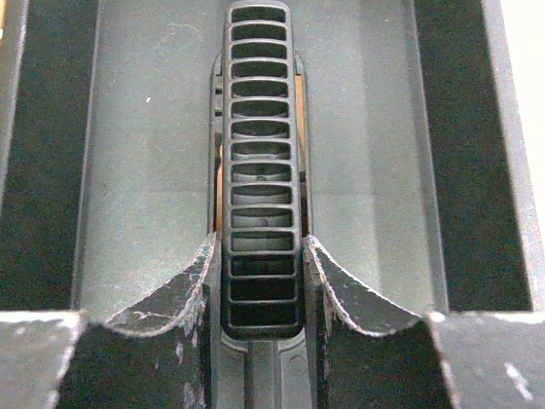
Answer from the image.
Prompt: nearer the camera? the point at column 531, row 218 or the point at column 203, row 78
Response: The point at column 531, row 218

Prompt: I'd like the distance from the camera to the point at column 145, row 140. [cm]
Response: 19 centimeters

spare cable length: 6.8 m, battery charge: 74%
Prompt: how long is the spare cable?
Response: the spare cable is 6.8 m long.

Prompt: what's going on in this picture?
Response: a gripper's dark fingers are around a long black piece with a row of slots, over a grey surface with dark raised sides.

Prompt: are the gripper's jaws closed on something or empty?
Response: they look closed around the lower part of a long black slotted piece.

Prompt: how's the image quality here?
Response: it's a bit grainy and soft, and the right edge is very bright.

